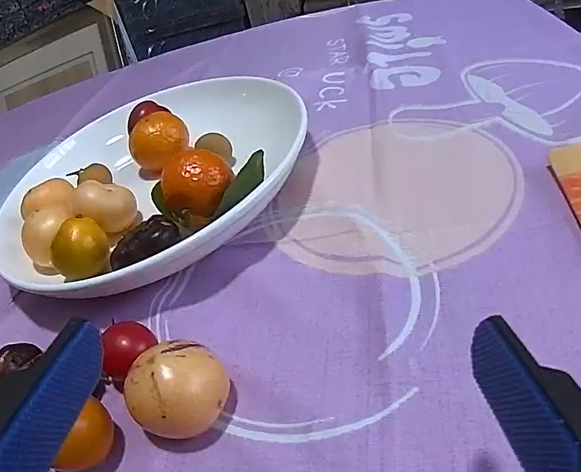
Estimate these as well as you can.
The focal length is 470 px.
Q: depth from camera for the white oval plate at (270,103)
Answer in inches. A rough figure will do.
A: I'd say 14 inches.
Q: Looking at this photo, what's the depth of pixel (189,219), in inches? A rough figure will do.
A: It's 11 inches away.
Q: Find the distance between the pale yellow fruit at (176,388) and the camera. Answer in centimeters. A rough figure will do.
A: It's 18 centimeters away.
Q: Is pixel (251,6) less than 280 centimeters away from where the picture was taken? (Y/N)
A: Y
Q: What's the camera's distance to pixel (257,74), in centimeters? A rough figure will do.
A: 51 centimeters.
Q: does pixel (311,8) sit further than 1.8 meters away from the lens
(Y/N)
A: N
